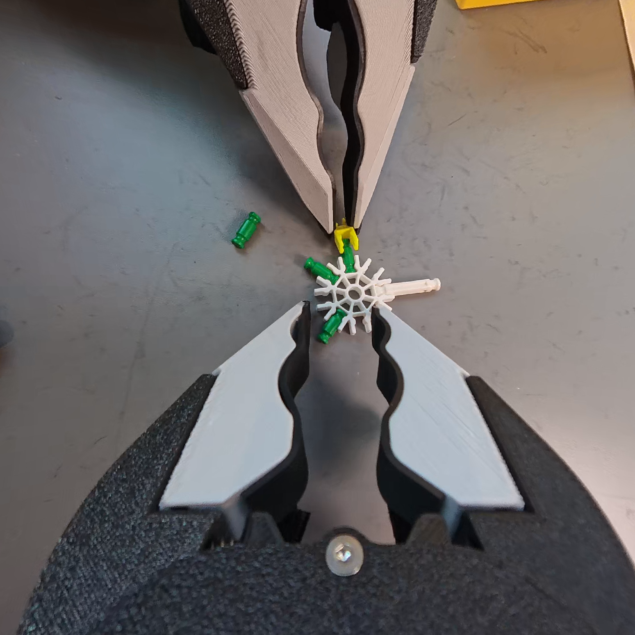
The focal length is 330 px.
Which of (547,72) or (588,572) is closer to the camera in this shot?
(588,572)

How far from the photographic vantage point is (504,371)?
0.157 meters

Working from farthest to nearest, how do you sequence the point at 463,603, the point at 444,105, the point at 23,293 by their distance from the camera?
the point at 444,105 > the point at 23,293 > the point at 463,603

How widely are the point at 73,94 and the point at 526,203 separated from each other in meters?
0.236

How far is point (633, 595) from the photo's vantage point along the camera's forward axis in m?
0.043

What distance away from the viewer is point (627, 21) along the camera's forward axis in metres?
0.212

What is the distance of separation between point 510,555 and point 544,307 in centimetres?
15.2

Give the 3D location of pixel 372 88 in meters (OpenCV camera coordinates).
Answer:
(0.021, -0.084, 0.129)

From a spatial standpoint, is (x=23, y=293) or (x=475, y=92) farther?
(x=475, y=92)

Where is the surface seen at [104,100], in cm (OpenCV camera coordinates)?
(-10.1, -10.3, 17.8)

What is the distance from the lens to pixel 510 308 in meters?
0.165

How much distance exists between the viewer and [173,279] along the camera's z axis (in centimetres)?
16.0

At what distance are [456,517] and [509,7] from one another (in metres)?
0.286

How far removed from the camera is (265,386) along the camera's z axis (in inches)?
3.59

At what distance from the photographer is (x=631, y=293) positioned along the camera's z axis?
0.170 m

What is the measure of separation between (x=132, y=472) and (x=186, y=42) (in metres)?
0.211

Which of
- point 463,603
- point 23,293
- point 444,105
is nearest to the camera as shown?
point 463,603

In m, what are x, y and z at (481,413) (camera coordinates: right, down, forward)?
(0.041, 0.025, 0.078)

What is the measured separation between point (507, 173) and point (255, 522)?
207mm

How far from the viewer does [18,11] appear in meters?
0.186

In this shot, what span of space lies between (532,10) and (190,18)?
207 millimetres

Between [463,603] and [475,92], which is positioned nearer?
[463,603]

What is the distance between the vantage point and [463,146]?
185mm
